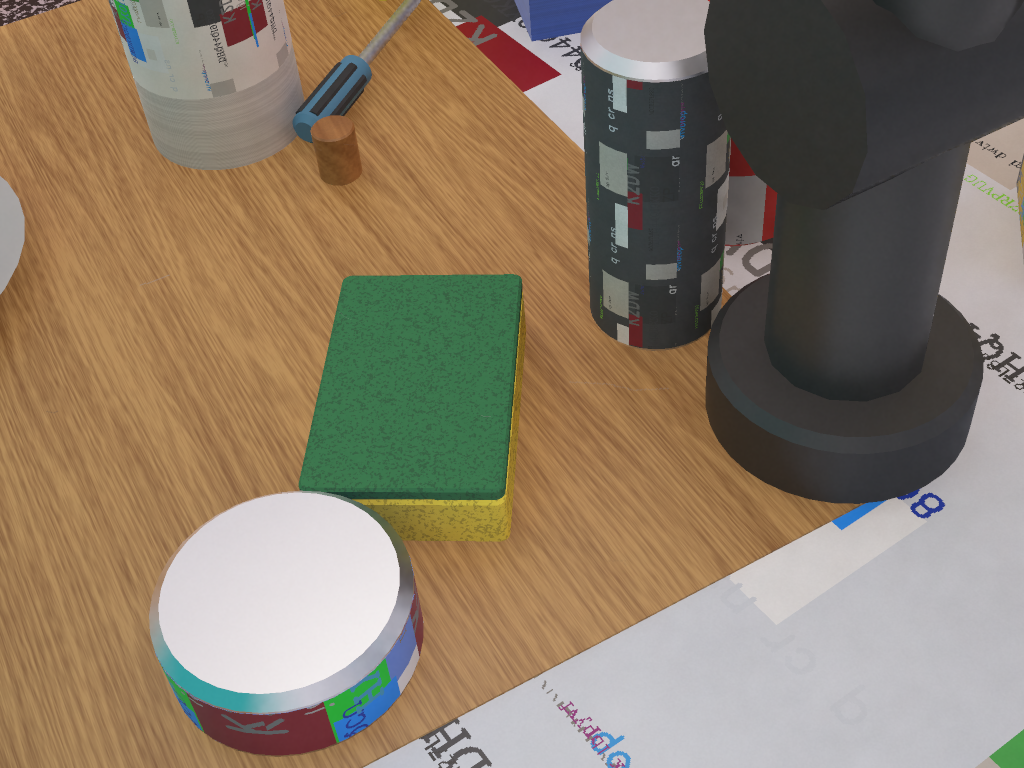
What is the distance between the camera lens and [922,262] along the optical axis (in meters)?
0.429

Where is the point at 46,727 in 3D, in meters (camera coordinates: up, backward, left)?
(-0.112, -0.444, 0.152)

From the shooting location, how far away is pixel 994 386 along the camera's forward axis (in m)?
0.519

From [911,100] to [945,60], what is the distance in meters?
0.014

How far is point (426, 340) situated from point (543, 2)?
254 millimetres

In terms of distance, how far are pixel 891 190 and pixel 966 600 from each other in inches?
5.69

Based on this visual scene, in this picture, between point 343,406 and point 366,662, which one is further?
point 343,406

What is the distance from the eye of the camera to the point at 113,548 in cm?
49.3

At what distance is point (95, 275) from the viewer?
0.598 metres

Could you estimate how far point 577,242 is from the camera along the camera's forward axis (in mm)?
591

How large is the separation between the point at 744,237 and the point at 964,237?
95mm

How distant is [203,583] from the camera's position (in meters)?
0.436

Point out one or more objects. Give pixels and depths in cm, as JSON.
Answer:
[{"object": "sponge", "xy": [423, 403], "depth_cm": 49.0}, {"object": "screwdriver", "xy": [347, 78], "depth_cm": 66.1}]

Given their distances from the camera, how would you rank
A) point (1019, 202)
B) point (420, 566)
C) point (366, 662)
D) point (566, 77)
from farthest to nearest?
point (566, 77)
point (1019, 202)
point (420, 566)
point (366, 662)

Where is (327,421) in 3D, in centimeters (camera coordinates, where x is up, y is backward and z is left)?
(-1.3, -48.7, 6.6)

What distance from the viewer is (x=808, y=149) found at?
388 mm

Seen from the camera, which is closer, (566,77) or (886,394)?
(886,394)

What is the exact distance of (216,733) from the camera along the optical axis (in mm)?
426
